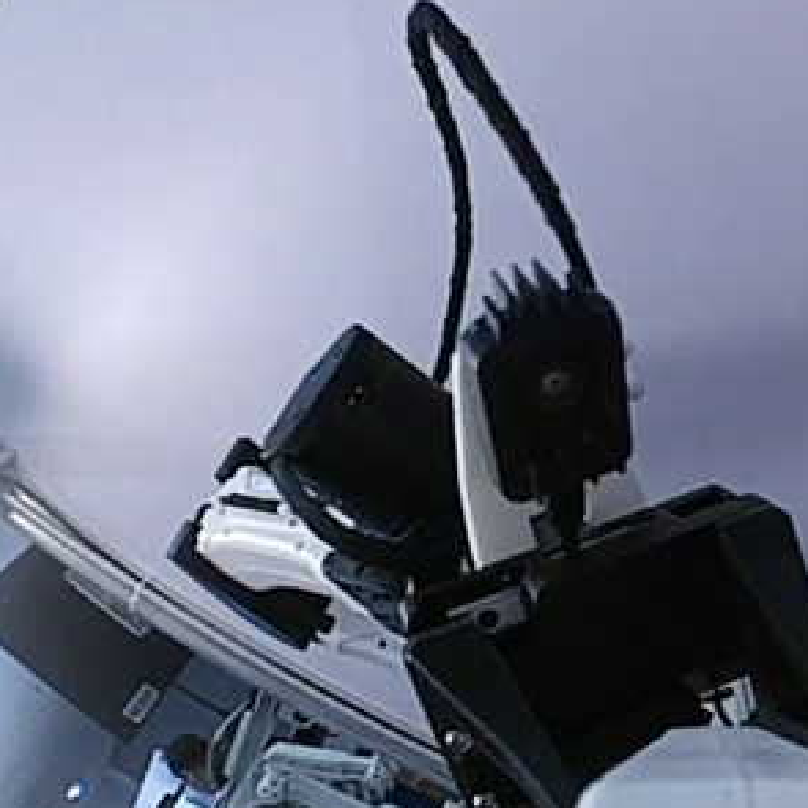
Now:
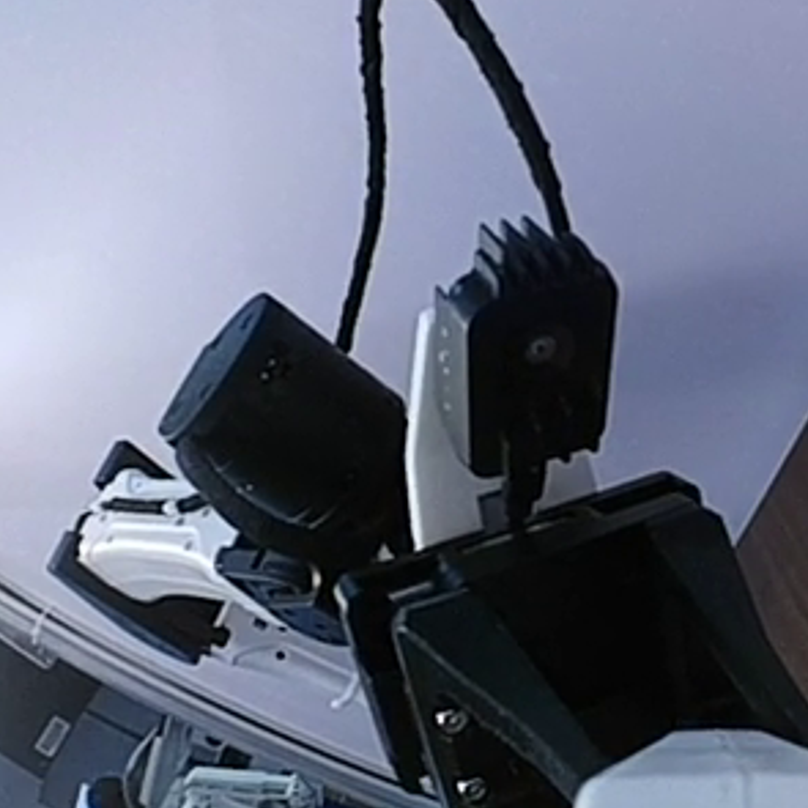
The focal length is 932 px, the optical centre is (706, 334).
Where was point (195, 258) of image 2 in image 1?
[320, 242]
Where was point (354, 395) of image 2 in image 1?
moved
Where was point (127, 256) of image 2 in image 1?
[251, 236]
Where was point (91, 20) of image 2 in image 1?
[224, 2]
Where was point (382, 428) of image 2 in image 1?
moved
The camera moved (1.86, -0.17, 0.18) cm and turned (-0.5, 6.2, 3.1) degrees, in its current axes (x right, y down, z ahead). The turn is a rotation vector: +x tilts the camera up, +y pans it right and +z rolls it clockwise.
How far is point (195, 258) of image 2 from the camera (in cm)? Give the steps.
In image 1: (320, 242)
Lens distortion: too large to triangulate
Estimated depth ≈ 68.7 cm
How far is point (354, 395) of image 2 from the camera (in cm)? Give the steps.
In image 1: it moved, so can't triangulate
Estimated depth ≈ 26.4 cm
